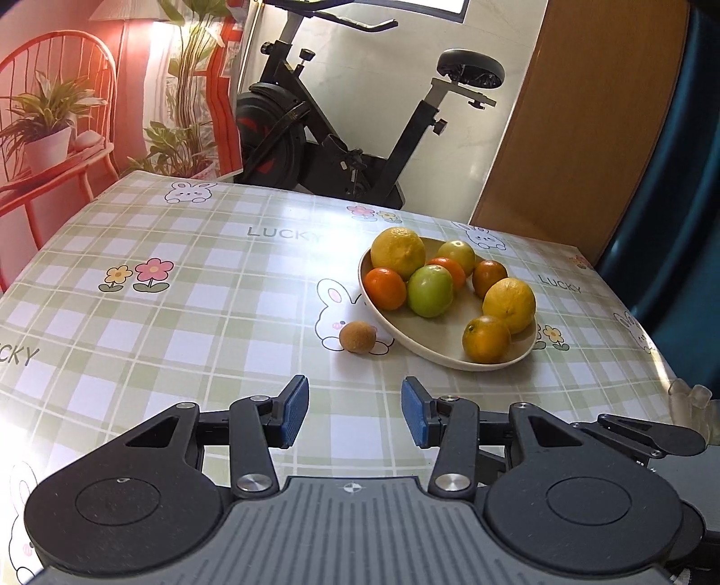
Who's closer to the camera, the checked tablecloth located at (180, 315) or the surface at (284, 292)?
the checked tablecloth located at (180, 315)

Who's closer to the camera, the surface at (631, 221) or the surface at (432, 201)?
the surface at (631, 221)

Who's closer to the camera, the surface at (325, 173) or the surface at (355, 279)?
the surface at (355, 279)

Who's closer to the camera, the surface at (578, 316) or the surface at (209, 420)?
the surface at (209, 420)

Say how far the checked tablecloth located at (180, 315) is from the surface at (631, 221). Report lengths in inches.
30.8 inches

